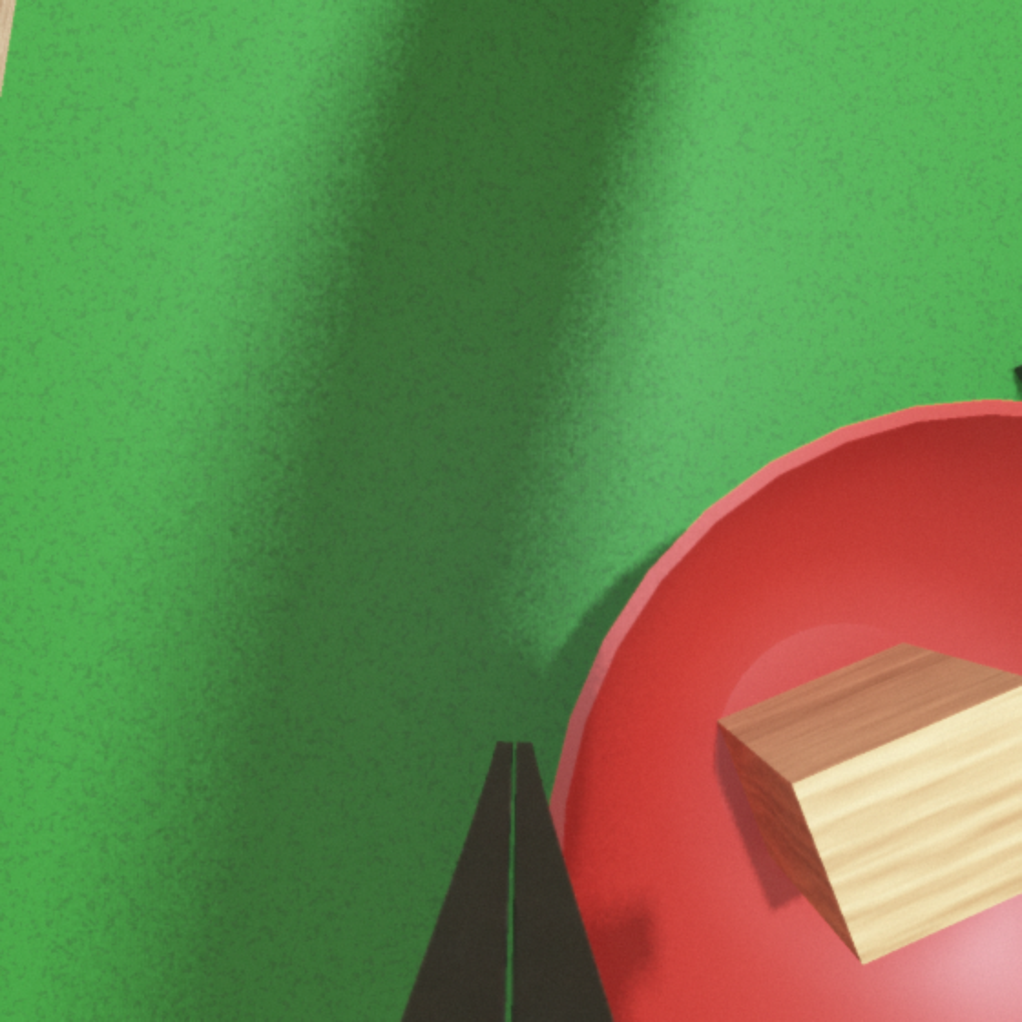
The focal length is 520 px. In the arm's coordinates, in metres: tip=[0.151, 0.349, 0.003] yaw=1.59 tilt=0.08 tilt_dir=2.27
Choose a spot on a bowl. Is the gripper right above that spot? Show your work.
Bowl: pixel (754, 634)
Spot straight below the gripper: (506, 694)
Gap right in the picture ≈ 0.069 m
Gap up in the picture ≈ 0.019 m
Picture right, in the arm's axes = (cos(yaw), sin(yaw)) = (cos(1.59), sin(1.59)) = (-0.019, 1.000)
Picture up, in the arm's axes = (-sin(yaw), cos(yaw)) = (-1.000, -0.019)
Move = gap right × picture right + gap up × picture up = 0.069 × (-0.019, 1.000) + 0.019 × (-1.000, -0.019) = (-0.020, 0.069) m
Target = tip + move = (0.151, 0.349) + (-0.020, 0.069) = (0.131, 0.418) m
Distance to move = √((-0.020)² + 0.069²) = 0.072 m
Lined up (within 0.02 m)? 0.072 ≥ 0.02, so no
